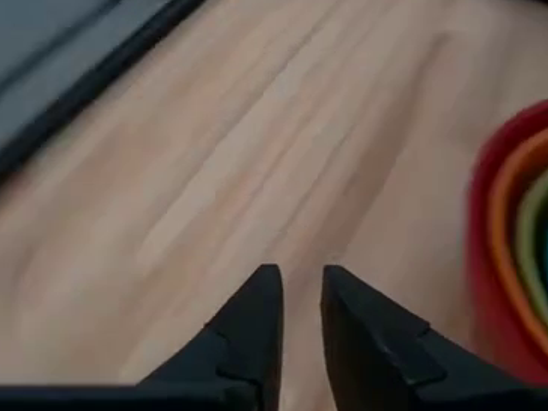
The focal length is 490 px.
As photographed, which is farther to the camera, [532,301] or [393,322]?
[532,301]

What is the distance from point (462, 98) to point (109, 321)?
39.9 cm

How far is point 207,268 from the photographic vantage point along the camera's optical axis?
38.2 centimetres

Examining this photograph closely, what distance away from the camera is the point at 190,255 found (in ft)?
1.274

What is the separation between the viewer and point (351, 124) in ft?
1.559

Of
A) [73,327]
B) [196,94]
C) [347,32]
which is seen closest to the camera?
[73,327]

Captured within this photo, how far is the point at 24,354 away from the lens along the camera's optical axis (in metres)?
0.338

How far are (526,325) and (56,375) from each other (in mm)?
299

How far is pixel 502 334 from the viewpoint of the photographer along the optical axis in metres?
0.274

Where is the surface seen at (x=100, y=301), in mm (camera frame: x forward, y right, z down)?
(363, -131, 72)

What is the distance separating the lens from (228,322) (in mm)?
76

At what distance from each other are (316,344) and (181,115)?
253 mm

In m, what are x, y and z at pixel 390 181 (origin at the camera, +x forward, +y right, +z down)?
(0.439, 0.104, -0.022)

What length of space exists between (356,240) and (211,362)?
34.8 centimetres

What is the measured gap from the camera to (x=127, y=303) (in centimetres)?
36.3

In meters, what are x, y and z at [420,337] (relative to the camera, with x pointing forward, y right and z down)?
(0.072, 0.021, 0.019)

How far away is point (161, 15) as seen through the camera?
1.748 ft

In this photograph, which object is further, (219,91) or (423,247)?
(219,91)

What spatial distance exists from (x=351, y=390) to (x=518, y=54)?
1.862ft

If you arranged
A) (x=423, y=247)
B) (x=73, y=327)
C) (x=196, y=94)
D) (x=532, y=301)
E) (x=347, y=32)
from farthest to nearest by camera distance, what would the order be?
(x=347, y=32)
(x=196, y=94)
(x=423, y=247)
(x=73, y=327)
(x=532, y=301)

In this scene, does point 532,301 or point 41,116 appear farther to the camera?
point 41,116

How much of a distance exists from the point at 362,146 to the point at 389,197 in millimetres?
60

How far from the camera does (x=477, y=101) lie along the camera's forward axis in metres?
0.503
